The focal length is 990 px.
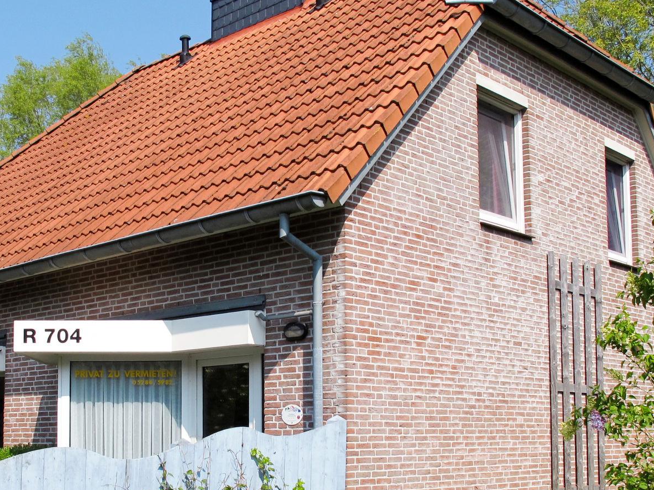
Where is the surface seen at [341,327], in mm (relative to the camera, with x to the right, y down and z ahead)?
(122, 730, 8762)

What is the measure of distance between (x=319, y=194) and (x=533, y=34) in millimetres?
4668

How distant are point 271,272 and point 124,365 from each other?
84.5 inches

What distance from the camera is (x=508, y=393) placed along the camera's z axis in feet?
35.5

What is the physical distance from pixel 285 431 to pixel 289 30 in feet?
21.2

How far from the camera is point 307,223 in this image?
29.7 feet

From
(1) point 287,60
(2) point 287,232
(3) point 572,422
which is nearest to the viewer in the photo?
(3) point 572,422

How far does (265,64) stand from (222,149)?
7.55 feet

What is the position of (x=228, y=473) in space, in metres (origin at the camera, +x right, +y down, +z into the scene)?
(-0.79, 1.84, 7.86)

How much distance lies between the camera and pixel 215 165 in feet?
34.6

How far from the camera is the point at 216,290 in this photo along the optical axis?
9.71 meters

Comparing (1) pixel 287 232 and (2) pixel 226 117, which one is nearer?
(1) pixel 287 232

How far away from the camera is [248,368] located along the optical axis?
31.6 ft

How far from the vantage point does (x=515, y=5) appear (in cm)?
1097

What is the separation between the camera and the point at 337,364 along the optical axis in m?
8.73

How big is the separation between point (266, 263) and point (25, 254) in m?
3.87

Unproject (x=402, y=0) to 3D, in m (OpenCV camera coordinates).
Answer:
(0.88, -2.88, 11.83)

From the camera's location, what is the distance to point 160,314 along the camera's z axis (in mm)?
10266

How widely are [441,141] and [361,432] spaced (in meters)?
3.23

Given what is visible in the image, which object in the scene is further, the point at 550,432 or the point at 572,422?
the point at 550,432

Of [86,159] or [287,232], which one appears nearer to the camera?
[287,232]

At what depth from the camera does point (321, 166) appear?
871cm

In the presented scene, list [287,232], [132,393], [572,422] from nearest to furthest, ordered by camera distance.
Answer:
[572,422] < [287,232] < [132,393]
